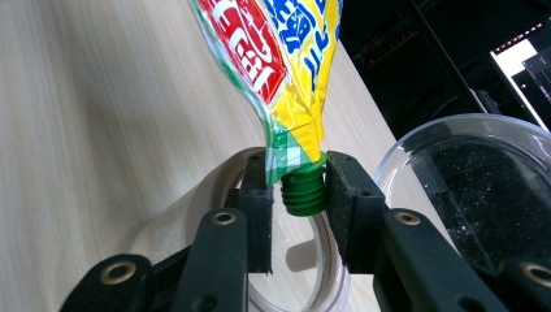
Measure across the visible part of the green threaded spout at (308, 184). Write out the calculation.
Physical size ≈ 1.5 cm
Opposite edges: (282, 184), (325, 184)
Apparent size = 325 - 282 = 43 px
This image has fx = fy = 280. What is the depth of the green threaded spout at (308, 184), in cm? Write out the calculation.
Distance = focal length × physical size / apparent size = 280 × 1.5 / 43 = 9.8 cm
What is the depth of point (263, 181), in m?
0.083
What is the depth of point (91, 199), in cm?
16.0
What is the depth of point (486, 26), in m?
1.384
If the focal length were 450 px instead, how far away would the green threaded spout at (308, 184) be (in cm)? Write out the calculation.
Distance = focal length × physical size / apparent size = 450 × 1.5 / 43 = 15.7 cm
